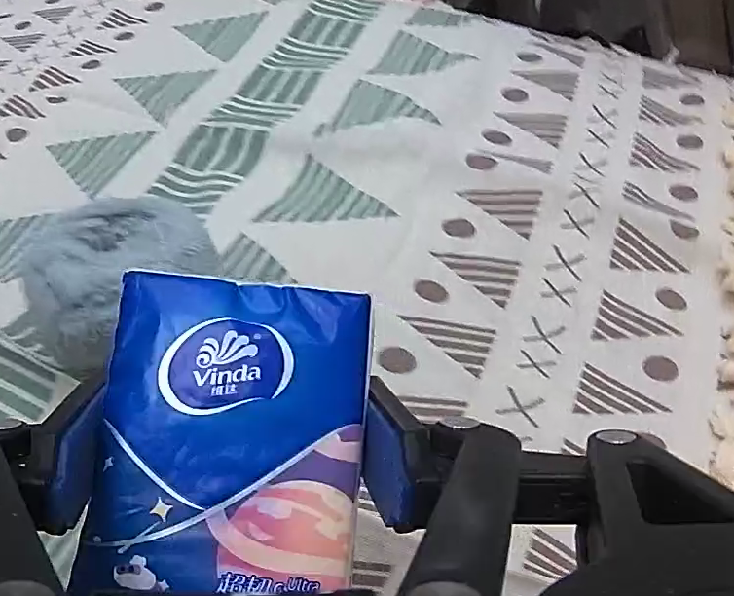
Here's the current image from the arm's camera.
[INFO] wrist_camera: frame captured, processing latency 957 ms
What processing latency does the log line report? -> 957 ms
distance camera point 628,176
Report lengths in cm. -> 41.5 cm
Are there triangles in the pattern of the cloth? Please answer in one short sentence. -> Yes, the cloth's pattern includes triangles.
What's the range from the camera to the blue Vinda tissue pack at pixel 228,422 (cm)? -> 11.7 cm
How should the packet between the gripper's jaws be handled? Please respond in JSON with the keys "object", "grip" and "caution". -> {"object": "tissue pack", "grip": "gentle pressure on both sides", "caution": "avoid squeezing hard, as the soft packet may crumple or tear"}
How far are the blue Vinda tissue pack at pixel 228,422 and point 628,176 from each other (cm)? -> 36.0 cm
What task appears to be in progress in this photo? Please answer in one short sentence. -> The gripper appears to be grasping a tissue pack over a patterned cloth.
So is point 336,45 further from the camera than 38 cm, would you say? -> yes
